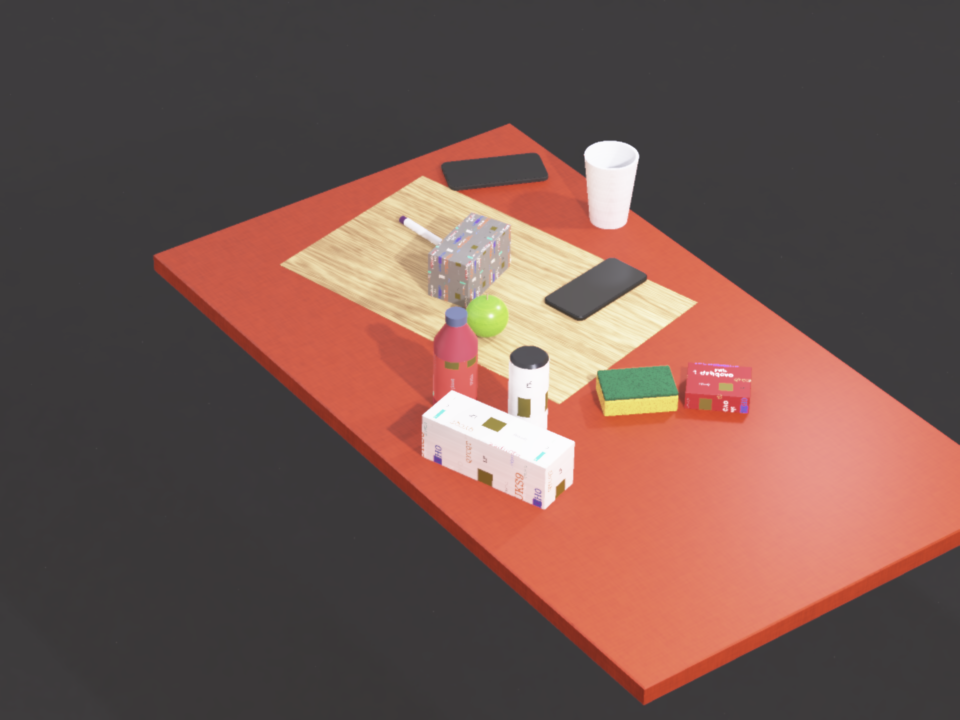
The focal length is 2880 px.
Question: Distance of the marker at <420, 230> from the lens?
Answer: 14.1 feet

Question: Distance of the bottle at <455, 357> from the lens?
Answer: 12.8 feet

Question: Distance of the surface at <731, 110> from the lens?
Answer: 21.0 feet

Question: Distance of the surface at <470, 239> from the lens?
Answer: 13.7 feet

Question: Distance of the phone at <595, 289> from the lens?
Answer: 13.7 feet

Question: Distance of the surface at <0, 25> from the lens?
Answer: 21.8 feet

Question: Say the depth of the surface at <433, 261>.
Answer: 13.6 feet

